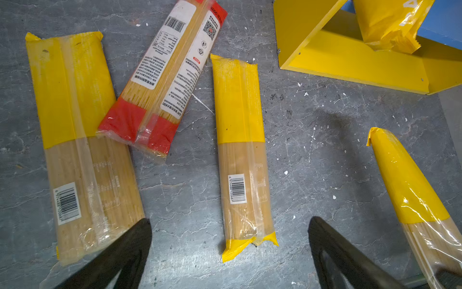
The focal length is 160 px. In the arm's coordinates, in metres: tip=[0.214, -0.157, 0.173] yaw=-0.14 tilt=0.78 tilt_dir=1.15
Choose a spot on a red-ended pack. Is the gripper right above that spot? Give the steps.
Red-ended pack: at (142, 119)
Going straight down, the gripper lands at: (199, 203)
Gap right in the image ≈ -0.088 m
Gap up in the image ≈ 0.106 m
Image right, in the arm's axes = (cos(yaw), sin(yaw)) = (cos(-0.14), sin(-0.14)) = (0.990, -0.140)
Image up, in the arm's axes = (-sin(yaw), cos(yaw)) = (0.140, 0.990)
Move = gap right * image right + gap up * image up = -0.088 * (0.990, -0.140) + 0.106 * (0.140, 0.990) = (-0.072, 0.117) m
Target = tip + move = (0.214, -0.157) + (-0.072, 0.117) = (0.142, -0.040) m
Distance to move = sqrt((-0.072)^2 + 0.117^2) = 0.137 m
Lined up (within 0.02 m)? 0.137 >= 0.02, so no
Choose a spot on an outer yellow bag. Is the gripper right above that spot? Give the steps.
Outer yellow bag: at (390, 20)
Going straight down, the gripper lands at: (199, 203)
Gap right in the image ≈ 0.177 m
Gap up in the image ≈ 0.185 m
Image right, in the arm's axes = (cos(yaw), sin(yaw)) = (cos(-0.14), sin(-0.14)) = (0.990, -0.140)
Image up, in the arm's axes = (-sin(yaw), cos(yaw)) = (0.140, 0.990)
Move = gap right * image right + gap up * image up = 0.177 * (0.990, -0.140) + 0.185 * (0.140, 0.990) = (0.201, 0.158) m
Target = tip + move = (0.214, -0.157) + (0.201, 0.158) = (0.415, 0.001) m
Distance to move = sqrt(0.201^2 + 0.158^2) = 0.256 m
Lined up (within 0.02 m)? 0.256 >= 0.02, so no
